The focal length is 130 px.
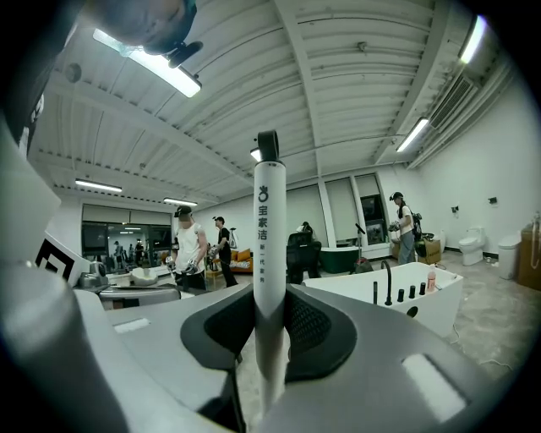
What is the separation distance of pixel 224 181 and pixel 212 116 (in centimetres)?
217.5

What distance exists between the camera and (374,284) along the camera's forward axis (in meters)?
0.616

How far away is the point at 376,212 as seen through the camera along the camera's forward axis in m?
3.091

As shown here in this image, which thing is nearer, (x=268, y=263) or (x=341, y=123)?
(x=268, y=263)

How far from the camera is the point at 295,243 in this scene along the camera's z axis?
1521 mm

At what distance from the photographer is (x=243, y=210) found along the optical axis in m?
4.441

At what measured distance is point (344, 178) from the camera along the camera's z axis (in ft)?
11.238

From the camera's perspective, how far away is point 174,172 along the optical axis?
8.029ft

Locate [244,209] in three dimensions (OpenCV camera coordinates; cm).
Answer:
(-91.6, -32.3, 443.1)

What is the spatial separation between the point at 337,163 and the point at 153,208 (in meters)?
6.300

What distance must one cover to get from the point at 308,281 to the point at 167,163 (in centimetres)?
327.4

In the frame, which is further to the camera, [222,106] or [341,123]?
[341,123]

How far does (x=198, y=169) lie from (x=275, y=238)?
324.5cm

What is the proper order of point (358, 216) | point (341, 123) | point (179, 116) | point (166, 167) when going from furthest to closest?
point (358, 216)
point (166, 167)
point (341, 123)
point (179, 116)

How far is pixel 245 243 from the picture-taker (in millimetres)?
4328

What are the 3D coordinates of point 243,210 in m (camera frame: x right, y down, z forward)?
(-0.980, -0.294, 4.447)

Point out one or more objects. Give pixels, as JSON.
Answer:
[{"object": "bathtub", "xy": [397, 297]}]

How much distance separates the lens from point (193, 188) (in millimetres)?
3465
